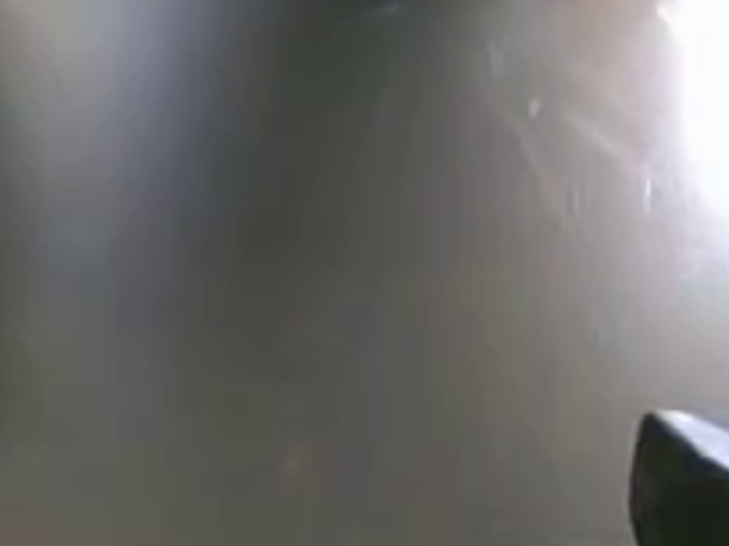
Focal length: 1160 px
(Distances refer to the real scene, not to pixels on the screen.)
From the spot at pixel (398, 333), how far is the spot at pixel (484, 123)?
About 8.7 cm apart.
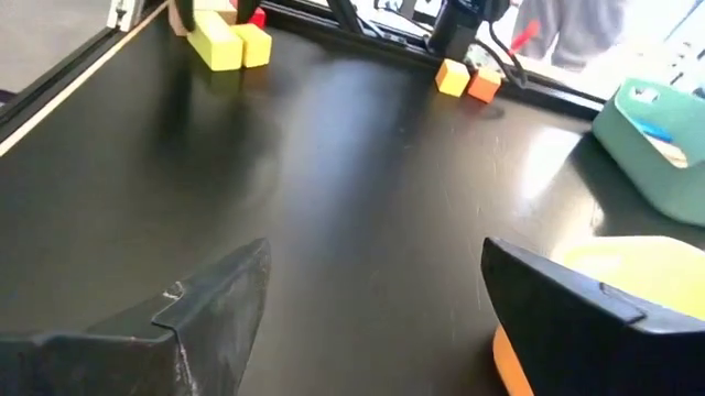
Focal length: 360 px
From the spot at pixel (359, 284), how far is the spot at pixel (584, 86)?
About 56.2 cm apart.
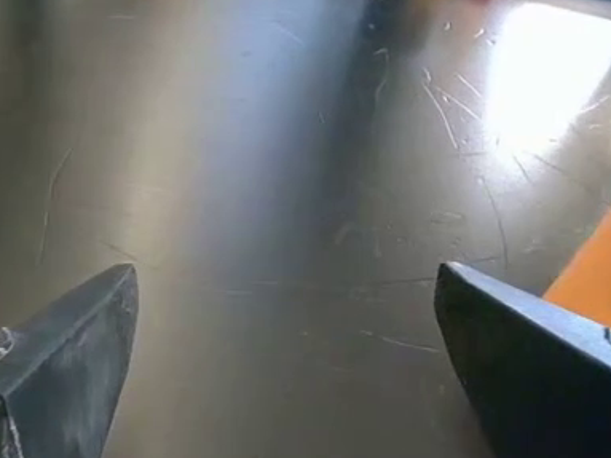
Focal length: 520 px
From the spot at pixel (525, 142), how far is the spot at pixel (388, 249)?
About 13.8 cm apart.
